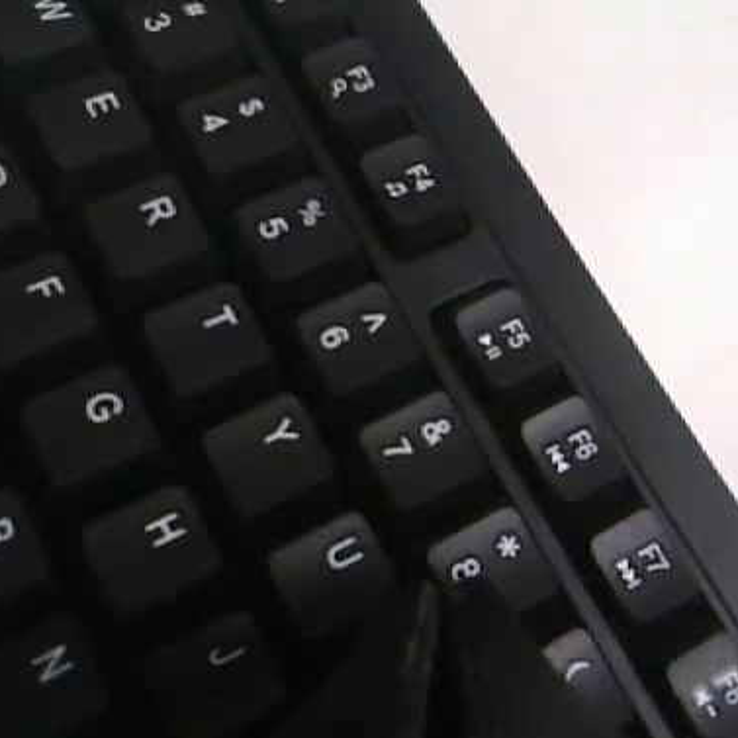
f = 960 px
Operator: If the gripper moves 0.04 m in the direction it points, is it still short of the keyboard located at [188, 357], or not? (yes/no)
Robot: No
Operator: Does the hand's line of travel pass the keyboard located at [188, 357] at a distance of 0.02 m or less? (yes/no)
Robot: No
